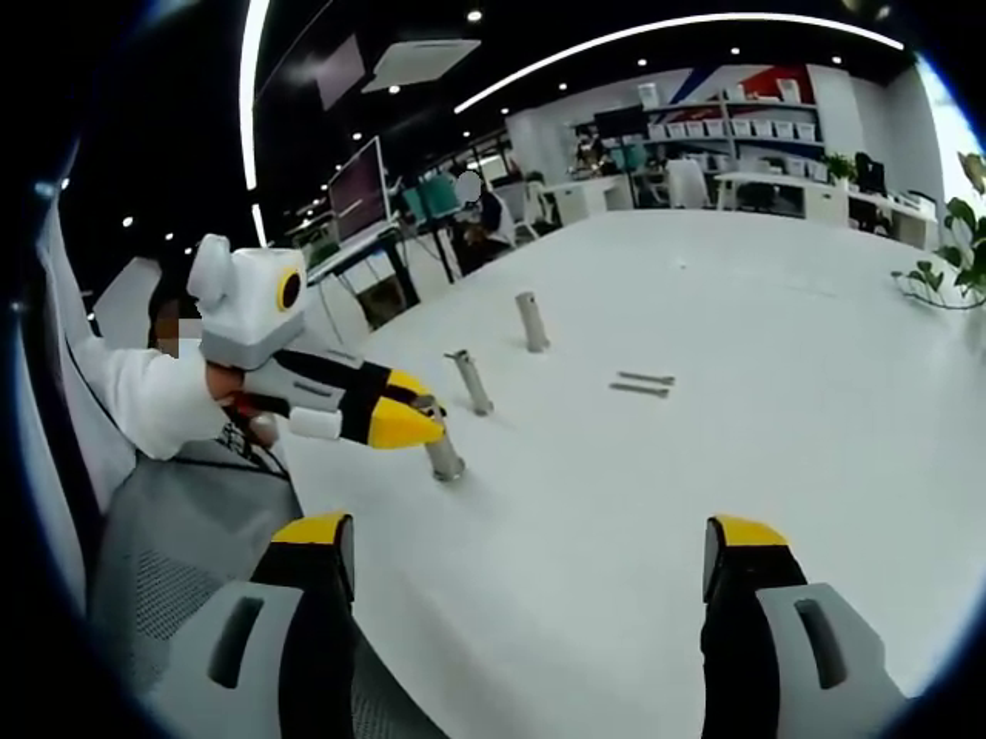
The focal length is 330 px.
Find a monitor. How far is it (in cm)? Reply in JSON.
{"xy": [358, 188], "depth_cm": 69.6}
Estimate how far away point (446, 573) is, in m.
0.174
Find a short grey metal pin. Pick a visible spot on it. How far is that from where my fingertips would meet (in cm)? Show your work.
Where the fingertips would meet: pixel (524, 523), depth ≈ 12.5 cm
Short grey metal pin: pixel (539, 342), depth ≈ 35.7 cm
Forward = object depth − fingertip depth = 35.7 − 12.5 = 23.2 cm
Right of the fingertips ≈ 2.3 cm
Down from the fingertips ≈ -9.8 cm
Distance = √(forward² + right² + down²) = √(23.2² + 2.3² + (-9.8)²) = 25.3 cm
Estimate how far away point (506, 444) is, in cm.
25.8
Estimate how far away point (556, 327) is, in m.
0.401
